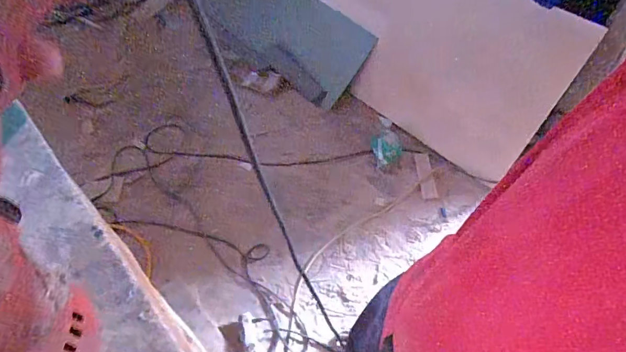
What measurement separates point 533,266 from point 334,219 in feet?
3.970

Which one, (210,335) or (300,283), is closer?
(210,335)

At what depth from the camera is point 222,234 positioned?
4.876ft

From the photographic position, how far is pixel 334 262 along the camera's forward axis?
4.703 feet

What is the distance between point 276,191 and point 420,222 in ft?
1.796

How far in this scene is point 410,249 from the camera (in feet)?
4.718

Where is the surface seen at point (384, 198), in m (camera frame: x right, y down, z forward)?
(0.269, 0.084, 1.572)

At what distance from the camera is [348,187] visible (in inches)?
61.85

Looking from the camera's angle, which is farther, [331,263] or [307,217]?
[307,217]

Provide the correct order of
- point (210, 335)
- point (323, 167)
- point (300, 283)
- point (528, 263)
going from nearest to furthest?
1. point (528, 263)
2. point (210, 335)
3. point (300, 283)
4. point (323, 167)

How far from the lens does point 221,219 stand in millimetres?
1506

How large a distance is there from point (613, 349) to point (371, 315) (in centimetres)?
40.7

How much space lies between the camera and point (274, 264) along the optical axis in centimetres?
144.8

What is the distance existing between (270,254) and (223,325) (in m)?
0.286

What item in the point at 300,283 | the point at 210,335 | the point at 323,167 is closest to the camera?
the point at 210,335

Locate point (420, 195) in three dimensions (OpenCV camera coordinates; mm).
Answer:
(398, 73, 1552)

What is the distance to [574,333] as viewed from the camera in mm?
356

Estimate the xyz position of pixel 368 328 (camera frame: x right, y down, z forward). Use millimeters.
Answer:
(93, 257, 706)

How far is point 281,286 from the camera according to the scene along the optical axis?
4.612ft

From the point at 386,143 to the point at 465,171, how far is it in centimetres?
30.9

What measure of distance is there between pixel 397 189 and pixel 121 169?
1024mm

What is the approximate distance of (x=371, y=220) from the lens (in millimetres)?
1570

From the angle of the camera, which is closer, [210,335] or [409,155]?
[210,335]
